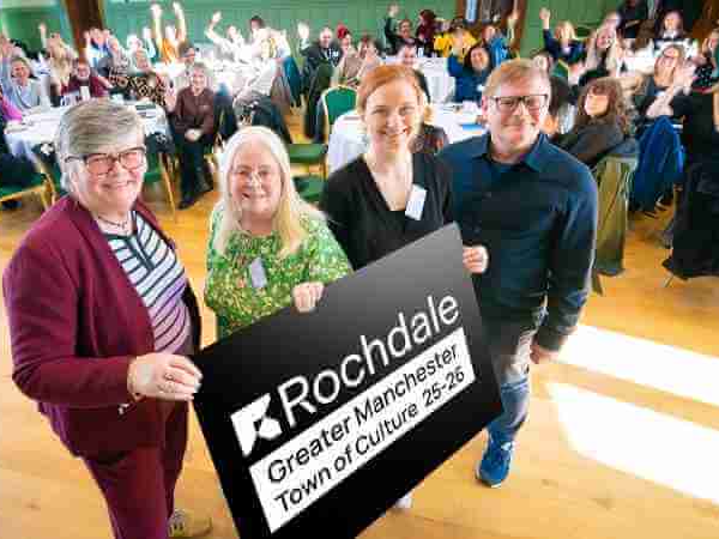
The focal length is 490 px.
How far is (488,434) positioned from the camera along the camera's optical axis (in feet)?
7.25

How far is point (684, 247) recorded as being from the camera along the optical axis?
10.1 ft

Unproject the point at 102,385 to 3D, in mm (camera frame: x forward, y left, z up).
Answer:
(939, 511, -229)

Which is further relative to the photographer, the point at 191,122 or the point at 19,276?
the point at 191,122

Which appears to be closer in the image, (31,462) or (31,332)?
(31,332)

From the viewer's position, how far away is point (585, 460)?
223 cm

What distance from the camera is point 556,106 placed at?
327cm

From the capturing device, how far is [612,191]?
9.80 ft

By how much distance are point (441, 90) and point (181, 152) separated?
150 inches

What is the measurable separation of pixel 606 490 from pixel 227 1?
12.8 metres

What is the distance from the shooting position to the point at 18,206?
488 cm

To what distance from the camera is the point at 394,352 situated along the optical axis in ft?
3.55

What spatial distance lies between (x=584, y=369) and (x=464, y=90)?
11.6ft

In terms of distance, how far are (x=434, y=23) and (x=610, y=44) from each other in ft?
13.9

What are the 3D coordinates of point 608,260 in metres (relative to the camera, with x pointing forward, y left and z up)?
(3.36, -1.64, 0.06)

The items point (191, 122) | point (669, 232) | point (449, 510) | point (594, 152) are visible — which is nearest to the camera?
point (449, 510)

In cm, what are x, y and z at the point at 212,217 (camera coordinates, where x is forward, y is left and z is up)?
(149, 46, 16)

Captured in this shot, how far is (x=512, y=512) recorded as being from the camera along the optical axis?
6.58ft

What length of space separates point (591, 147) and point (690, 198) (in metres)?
0.61

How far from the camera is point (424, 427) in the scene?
44.8 inches

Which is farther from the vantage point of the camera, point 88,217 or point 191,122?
point 191,122

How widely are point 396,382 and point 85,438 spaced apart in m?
0.76

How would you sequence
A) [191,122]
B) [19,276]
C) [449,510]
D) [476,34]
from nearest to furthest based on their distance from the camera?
[19,276], [449,510], [191,122], [476,34]
